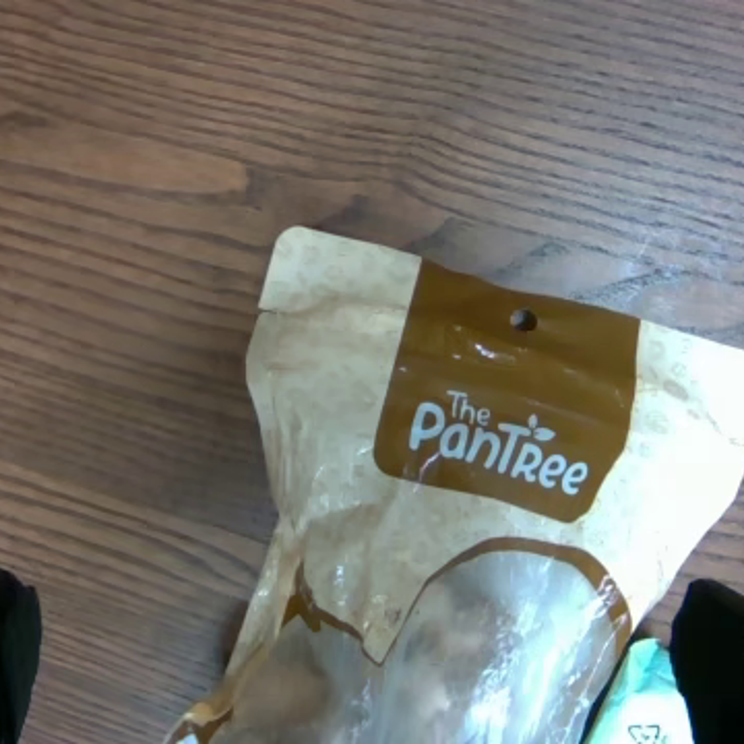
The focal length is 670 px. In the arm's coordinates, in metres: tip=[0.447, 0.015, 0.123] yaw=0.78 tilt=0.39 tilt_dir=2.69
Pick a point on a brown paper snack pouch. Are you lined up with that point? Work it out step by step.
Brown paper snack pouch: pixel (513, 430)
Going straight down, the gripper lands at: (388, 469)
Offset right in the picture ≈ 0.033 m
Offset up in the picture ≈ 0.011 m
Picture right, in the arm's axes = (cos(yaw), sin(yaw)) = (cos(0.78), sin(0.78)) = (0.711, 0.703)
Picture up, in the arm's axes = (-sin(yaw), cos(yaw)) = (-0.703, 0.711)
Move = offset right × picture right + offset up × picture up = 0.033 × (0.711, 0.703) + 0.011 × (-0.703, 0.711) = (0.016, 0.031) m
Target = tip + move = (0.447, 0.015) + (0.016, 0.031) = (0.463, 0.046) m
Length of the move = √(0.016² + 0.031²) = 0.035 m
Lined up (within 0.02 m)? 0.035 ≥ 0.02, so no
